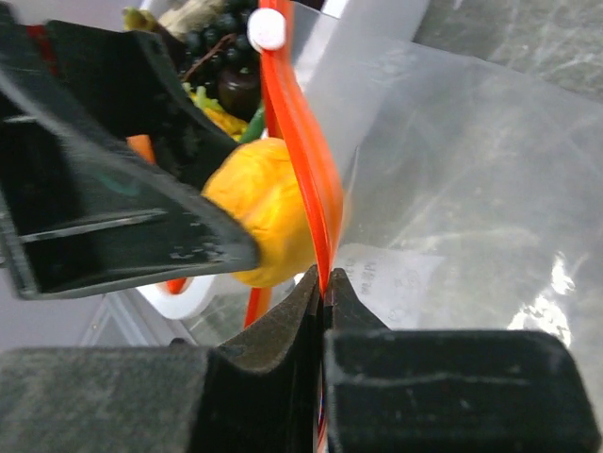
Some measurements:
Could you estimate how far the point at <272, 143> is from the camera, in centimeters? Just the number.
16.5
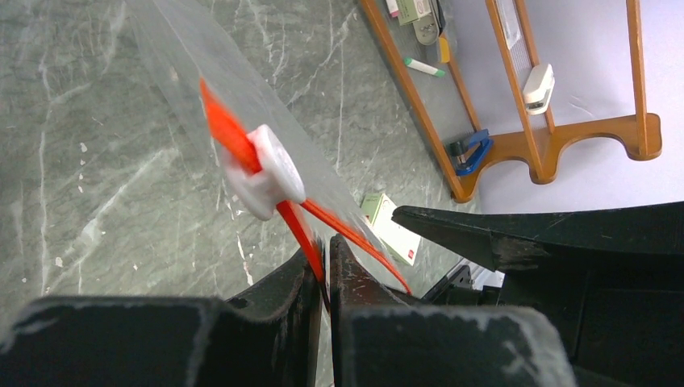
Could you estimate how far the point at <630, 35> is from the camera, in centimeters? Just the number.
42.8
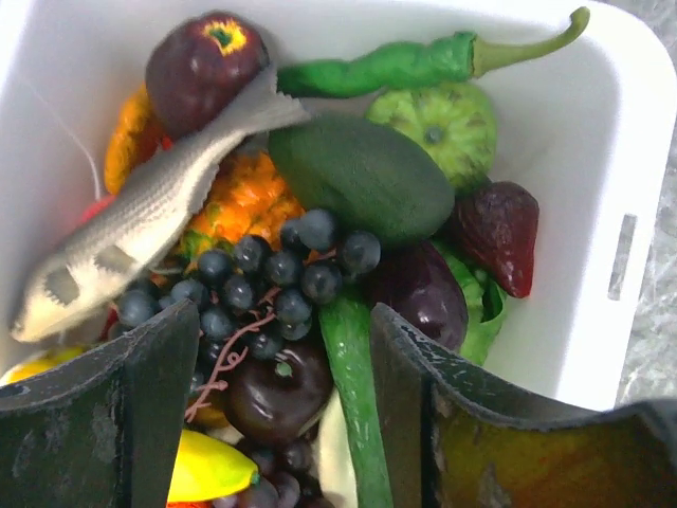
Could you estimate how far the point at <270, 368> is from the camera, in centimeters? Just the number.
23.3
